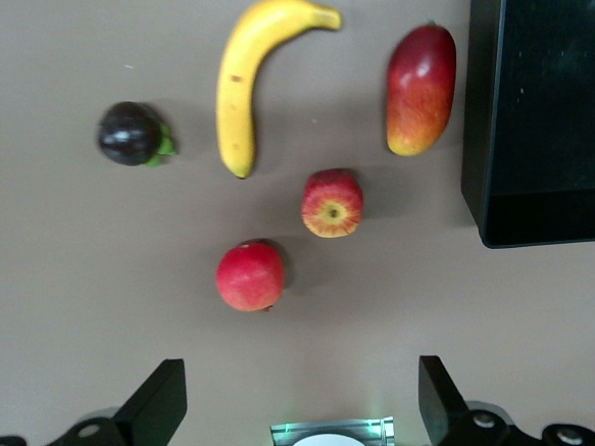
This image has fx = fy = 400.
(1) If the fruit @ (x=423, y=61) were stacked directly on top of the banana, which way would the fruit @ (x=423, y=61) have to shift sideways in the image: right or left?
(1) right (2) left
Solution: 2
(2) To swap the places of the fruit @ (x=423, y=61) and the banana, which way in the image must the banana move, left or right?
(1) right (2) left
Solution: 1
